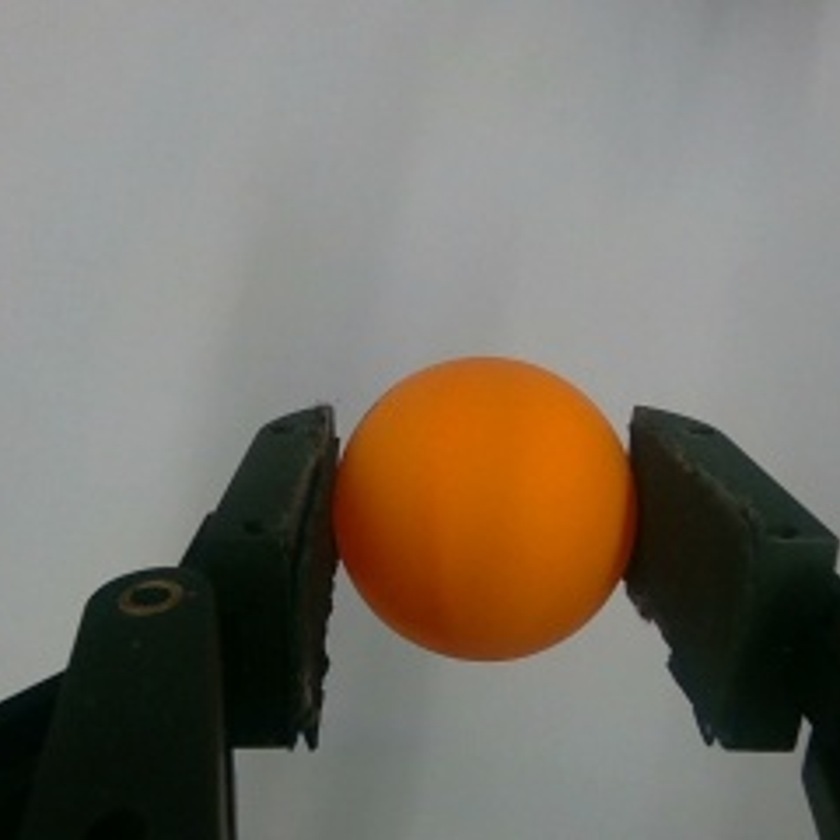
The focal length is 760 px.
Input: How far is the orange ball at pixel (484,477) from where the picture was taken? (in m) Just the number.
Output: 0.079
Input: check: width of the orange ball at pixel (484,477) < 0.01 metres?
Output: No.
